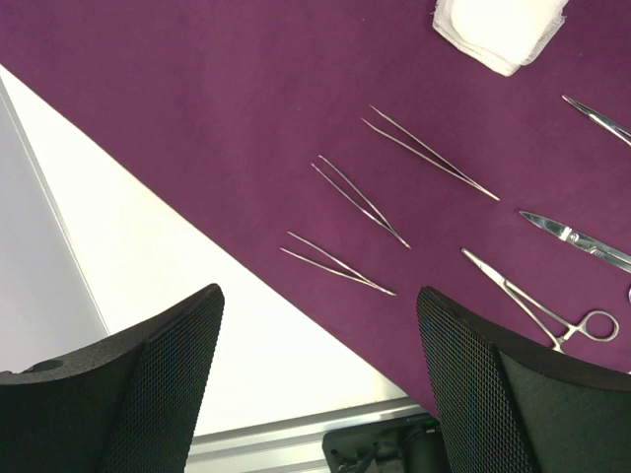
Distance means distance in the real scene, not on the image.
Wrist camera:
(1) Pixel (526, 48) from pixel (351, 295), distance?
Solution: Close to 21.7 centimeters.
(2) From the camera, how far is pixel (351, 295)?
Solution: Around 32.2 centimeters.
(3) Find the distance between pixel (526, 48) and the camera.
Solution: About 25.2 centimeters from the camera.
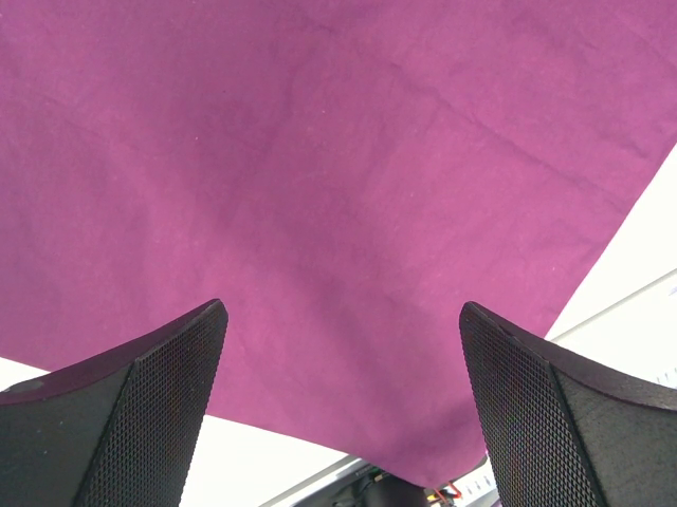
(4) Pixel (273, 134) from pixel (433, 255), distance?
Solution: Close to 15.4 centimeters.
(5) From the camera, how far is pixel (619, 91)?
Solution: Around 31.5 centimeters.
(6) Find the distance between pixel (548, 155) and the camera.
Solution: About 32.3 centimeters from the camera.
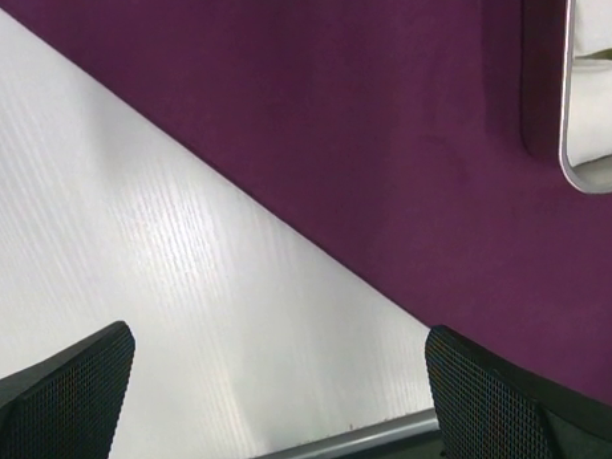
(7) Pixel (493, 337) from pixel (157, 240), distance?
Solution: Close to 23.2 centimeters.
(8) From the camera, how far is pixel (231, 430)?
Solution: Around 33.9 centimeters.
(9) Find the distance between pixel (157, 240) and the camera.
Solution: About 28.4 centimeters from the camera.
